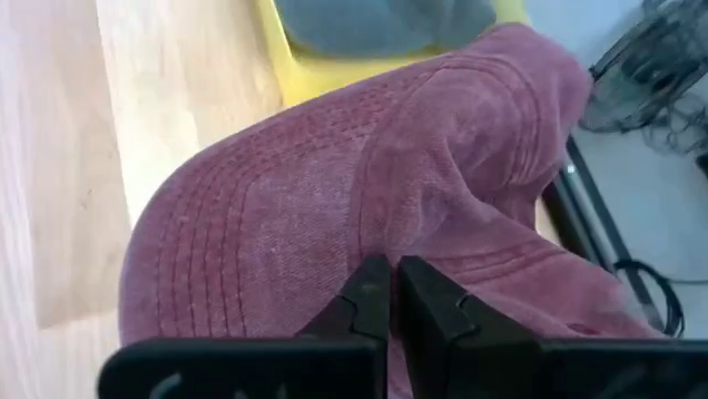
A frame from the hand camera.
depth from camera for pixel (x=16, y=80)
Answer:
22.7 centimeters
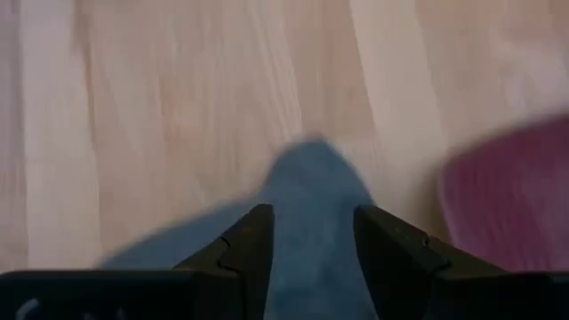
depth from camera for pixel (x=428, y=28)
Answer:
20.5 centimeters
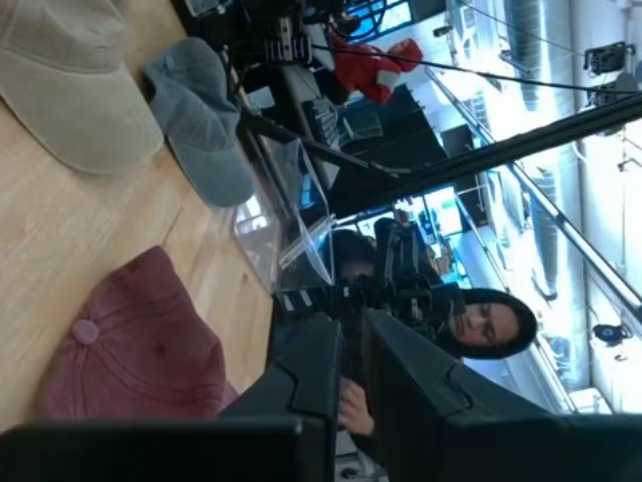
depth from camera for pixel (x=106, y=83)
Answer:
35.6 centimeters
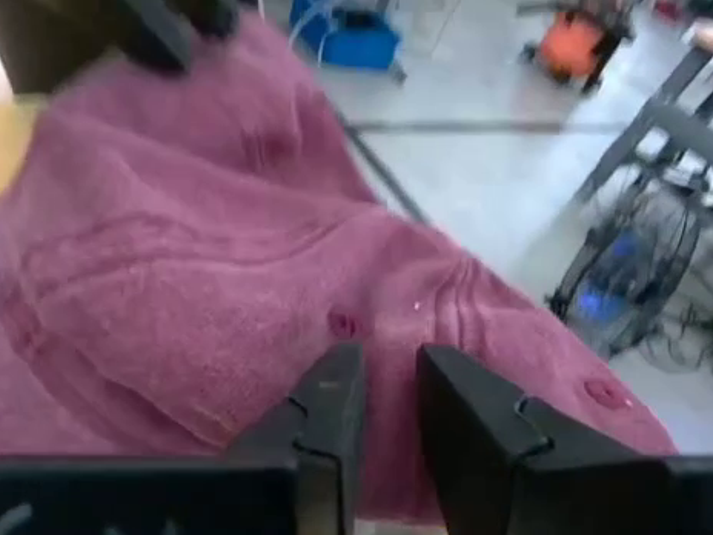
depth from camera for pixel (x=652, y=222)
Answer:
144.1 centimeters
